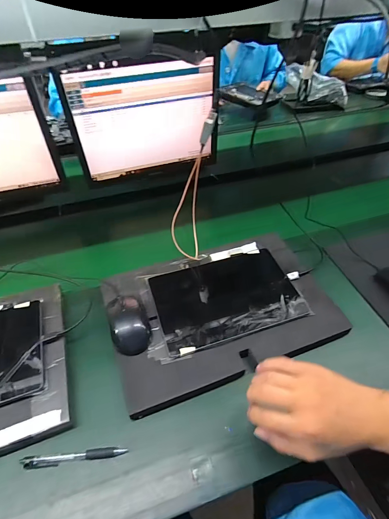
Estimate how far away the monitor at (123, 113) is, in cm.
74.3
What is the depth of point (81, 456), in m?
0.40
